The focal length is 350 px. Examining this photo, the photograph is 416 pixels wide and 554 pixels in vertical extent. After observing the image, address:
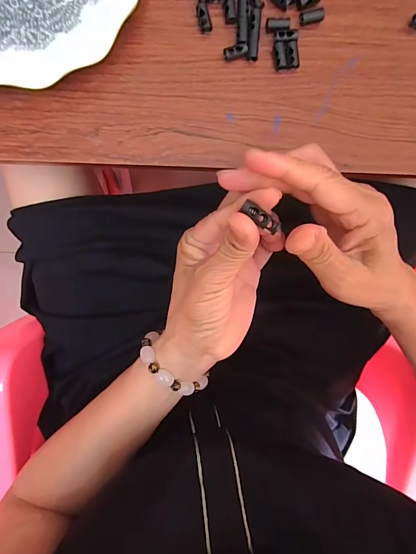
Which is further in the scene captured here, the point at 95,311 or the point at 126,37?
the point at 95,311

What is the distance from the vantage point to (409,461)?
368 mm

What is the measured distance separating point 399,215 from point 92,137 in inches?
13.72

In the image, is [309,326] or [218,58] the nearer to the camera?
[218,58]

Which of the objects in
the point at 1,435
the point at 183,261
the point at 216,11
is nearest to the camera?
the point at 183,261

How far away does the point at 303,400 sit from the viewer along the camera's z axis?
401 mm

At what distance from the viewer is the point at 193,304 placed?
0.225 metres

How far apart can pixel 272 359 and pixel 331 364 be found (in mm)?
82

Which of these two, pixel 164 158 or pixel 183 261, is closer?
pixel 183 261

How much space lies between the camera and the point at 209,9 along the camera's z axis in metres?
0.271

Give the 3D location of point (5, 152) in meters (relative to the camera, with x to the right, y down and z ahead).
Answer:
(-0.159, -0.098, 0.270)

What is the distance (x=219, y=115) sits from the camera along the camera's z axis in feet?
0.926

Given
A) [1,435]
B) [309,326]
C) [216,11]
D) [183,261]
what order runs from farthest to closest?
[309,326], [1,435], [216,11], [183,261]

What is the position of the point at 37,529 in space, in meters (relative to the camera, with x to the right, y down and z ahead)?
(-0.129, 0.192, 0.262)

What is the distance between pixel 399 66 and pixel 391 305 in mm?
206

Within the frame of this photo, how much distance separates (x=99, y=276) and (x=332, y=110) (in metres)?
0.276

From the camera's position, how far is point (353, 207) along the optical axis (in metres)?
0.203

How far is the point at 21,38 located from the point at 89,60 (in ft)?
0.168

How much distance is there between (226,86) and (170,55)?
5.1 cm

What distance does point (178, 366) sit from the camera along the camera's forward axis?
250 millimetres

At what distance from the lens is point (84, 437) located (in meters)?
0.273

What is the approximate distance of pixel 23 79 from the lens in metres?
0.248

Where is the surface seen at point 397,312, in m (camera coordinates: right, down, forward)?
(0.138, 0.026, 0.251)
